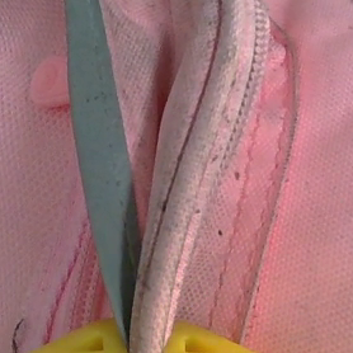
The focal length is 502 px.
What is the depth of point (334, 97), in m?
0.119
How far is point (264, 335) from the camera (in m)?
0.102
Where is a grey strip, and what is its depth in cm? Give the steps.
Location: (98, 150)
Edges: (78, 154), (127, 146)
Size in the image = √((127 − 78)² + (154 − 146)²) = 50 px
Actual size ≈ 1.1 cm
Depth = focal length × actual size ÷ size in the image = 502 × 1.1 ÷ 50 = 11.0 cm
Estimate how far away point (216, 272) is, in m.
0.105
